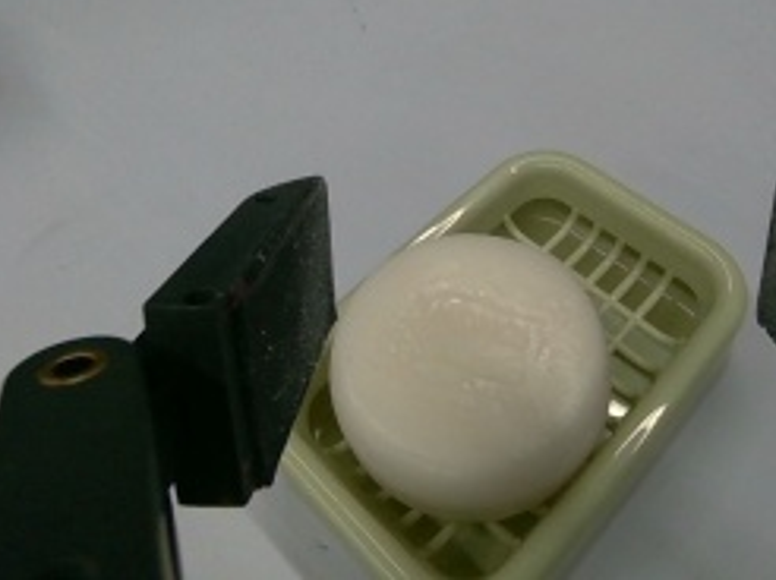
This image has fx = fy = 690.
Prompt: With x increasing rightward, is the step dx from the image centre to the pale green slatted dish at column 660, row 278 positive?
Response: yes

Prompt: Splitting the image down the middle, would the left piece hold more or less of the pale green slatted dish at column 660, row 278 than the right piece?
Response: less

